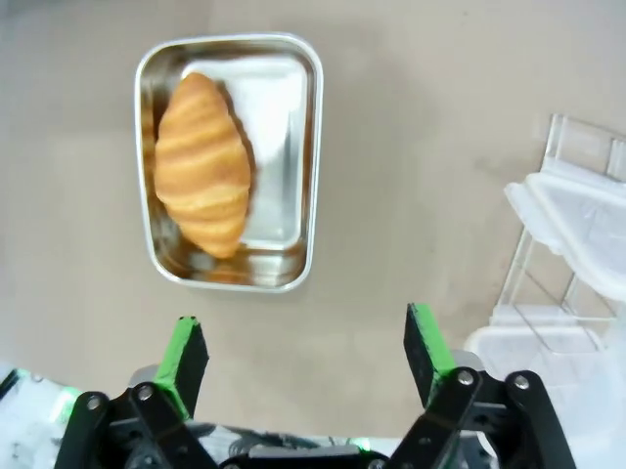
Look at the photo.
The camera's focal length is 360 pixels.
Input: camera to the point at [361, 292] distance pls
I need it in cm.
Output: Close to 31.7 cm.
Input: Which is nearer to us in this shot, the point at [42, 203] or the point at [538, 56]?
Output: That's the point at [538, 56].
Input: How far is the point at [253, 337] to the point at [265, 417]? I need it in cm.
Output: About 12.3 cm, straight-line.
Input: How far away does the point at [253, 337] sit from the point where this was shot? I need it in cm.
Output: The camera is 33.8 cm from the point at [253, 337].
Input: does the camera sit more than 79 cm from the point at [265, 417]
Output: nope
